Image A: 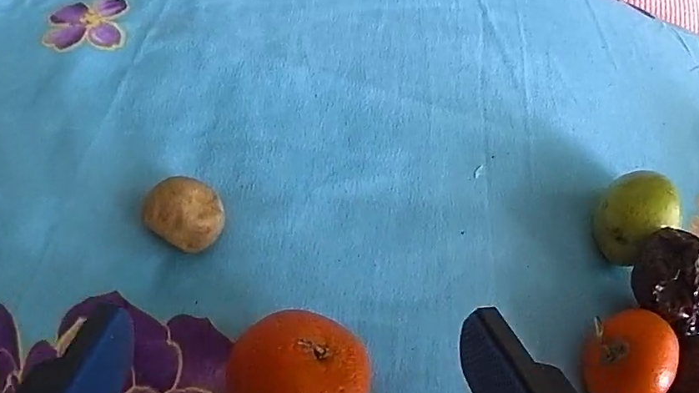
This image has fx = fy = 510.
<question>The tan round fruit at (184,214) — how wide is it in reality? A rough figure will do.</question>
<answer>3 centimetres</answer>
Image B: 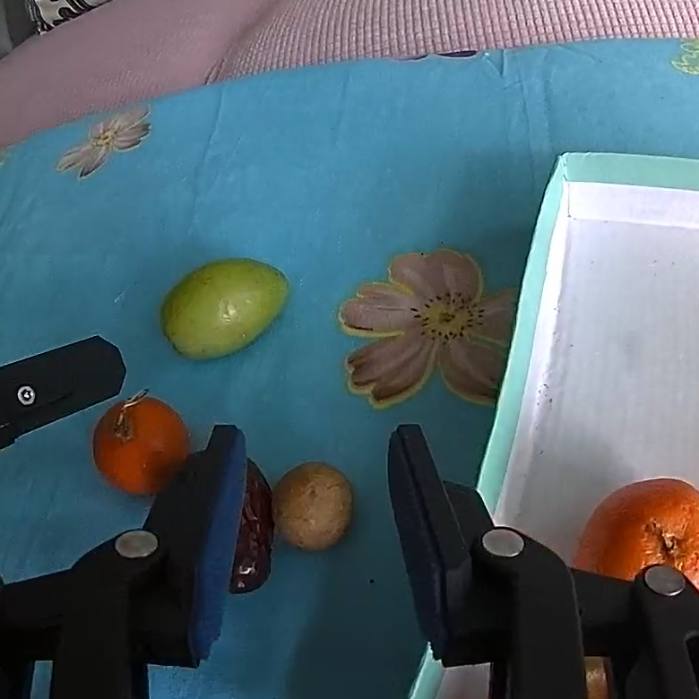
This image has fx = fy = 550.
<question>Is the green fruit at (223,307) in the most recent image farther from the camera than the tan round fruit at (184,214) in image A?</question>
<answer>Yes</answer>
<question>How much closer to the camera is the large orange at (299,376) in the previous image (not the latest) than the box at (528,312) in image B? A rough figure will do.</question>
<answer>3 centimetres</answer>
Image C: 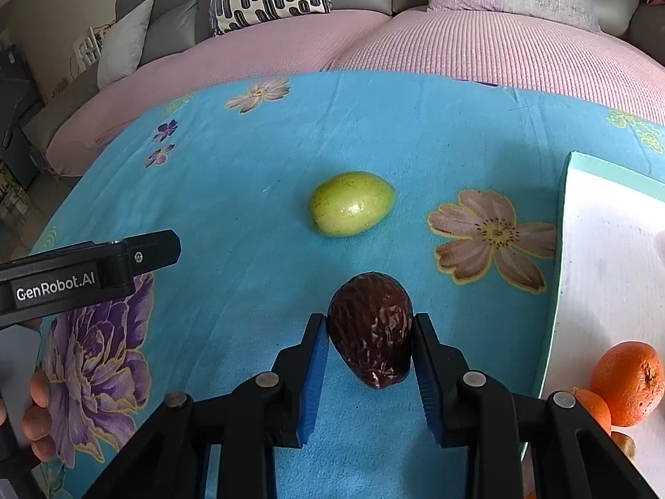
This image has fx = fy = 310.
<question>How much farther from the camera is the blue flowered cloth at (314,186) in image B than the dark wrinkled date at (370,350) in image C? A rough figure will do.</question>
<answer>17 centimetres</answer>
